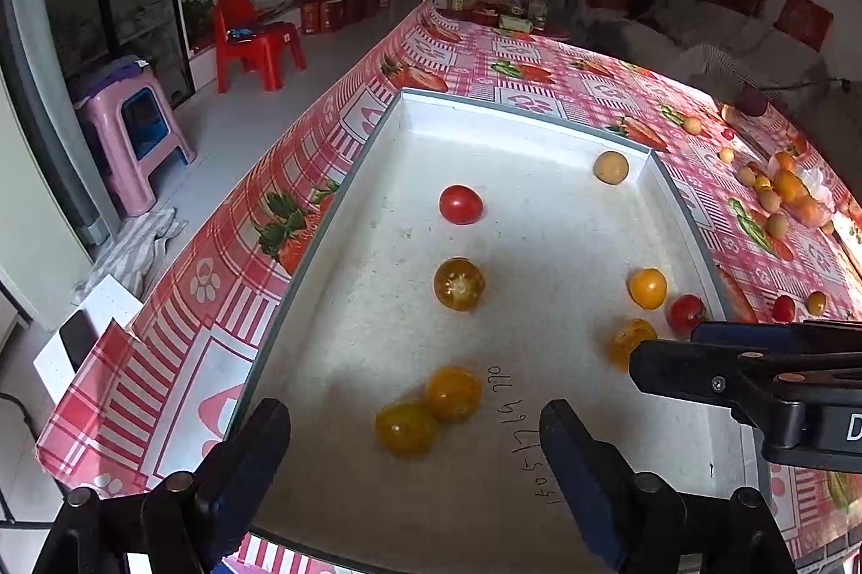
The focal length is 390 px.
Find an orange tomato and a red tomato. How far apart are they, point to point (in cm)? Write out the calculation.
Orange tomato: pixel (453, 393), depth ≈ 13.4 cm
Red tomato: pixel (460, 204), depth ≈ 20.2 cm
Gap across the image ≈ 8.5 cm
Depth gap = 20.2 − 13.4 = 6.8 cm
Distance = √(gap across the image² + depth gap²) = √(8.5² + 6.8²) = 10.9 cm
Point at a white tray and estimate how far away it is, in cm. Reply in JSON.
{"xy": [356, 340], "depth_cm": 16.5}
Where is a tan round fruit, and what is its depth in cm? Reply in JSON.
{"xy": [613, 165], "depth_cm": 25.1}
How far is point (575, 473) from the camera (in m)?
0.082
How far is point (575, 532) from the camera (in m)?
0.117
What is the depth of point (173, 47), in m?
1.283
